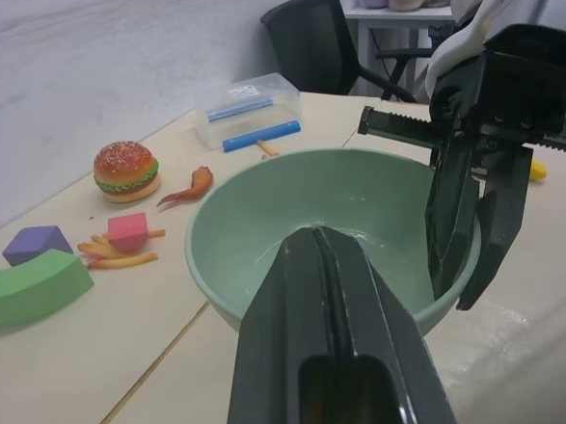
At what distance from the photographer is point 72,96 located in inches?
24.56

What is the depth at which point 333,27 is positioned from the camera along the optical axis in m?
1.025

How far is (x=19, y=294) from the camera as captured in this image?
13.70 inches

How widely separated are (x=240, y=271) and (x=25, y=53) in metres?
0.568

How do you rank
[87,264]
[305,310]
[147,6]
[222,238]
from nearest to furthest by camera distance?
1. [305,310]
2. [222,238]
3. [87,264]
4. [147,6]

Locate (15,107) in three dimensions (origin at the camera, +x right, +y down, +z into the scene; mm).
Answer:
(-392, -154, 560)

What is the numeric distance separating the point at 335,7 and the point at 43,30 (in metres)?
0.723

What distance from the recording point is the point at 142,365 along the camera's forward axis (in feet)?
1.040

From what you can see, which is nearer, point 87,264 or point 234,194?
point 234,194

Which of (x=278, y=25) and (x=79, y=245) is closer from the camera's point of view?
(x=79, y=245)

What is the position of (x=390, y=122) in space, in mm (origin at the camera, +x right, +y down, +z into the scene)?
(61, -51, 215)

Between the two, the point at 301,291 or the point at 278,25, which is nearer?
the point at 301,291

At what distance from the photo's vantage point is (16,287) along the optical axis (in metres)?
0.349

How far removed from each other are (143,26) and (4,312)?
1.840ft

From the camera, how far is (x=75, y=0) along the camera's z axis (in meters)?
0.596

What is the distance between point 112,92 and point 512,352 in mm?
702

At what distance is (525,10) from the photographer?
0.129 m

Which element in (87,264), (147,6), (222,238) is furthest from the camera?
(147,6)

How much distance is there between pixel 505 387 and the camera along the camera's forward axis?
0.902 feet

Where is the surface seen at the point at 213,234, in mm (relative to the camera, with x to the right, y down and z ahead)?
(-35, 12, 192)

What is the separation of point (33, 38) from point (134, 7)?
19.3cm

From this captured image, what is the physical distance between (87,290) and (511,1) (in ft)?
1.361

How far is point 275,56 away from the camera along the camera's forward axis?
0.950 metres
